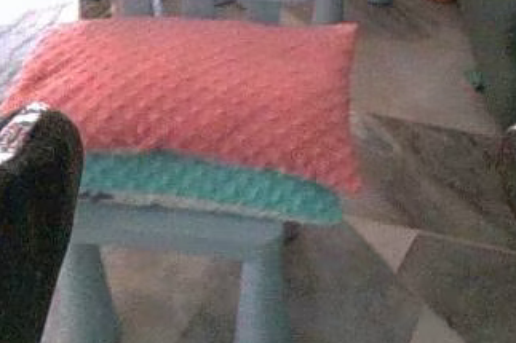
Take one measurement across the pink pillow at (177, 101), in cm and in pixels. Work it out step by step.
True span: about 40.3 cm
Edges: (7, 96), (349, 108)
Apparent span = sqrt((349 - 7)^2 + (108 - 96)^2) = 342 px
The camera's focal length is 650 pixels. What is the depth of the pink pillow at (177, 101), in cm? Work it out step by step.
Depth = focal length * true span / apparent span = 650 * 40.3 / 342 = 76.6 cm
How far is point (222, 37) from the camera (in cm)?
82.8
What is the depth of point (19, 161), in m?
0.08
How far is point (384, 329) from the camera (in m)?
1.01
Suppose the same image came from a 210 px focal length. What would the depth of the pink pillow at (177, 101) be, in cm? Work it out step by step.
Depth = focal length * true span / apparent span = 210 * 40.3 / 342 = 24.7 cm
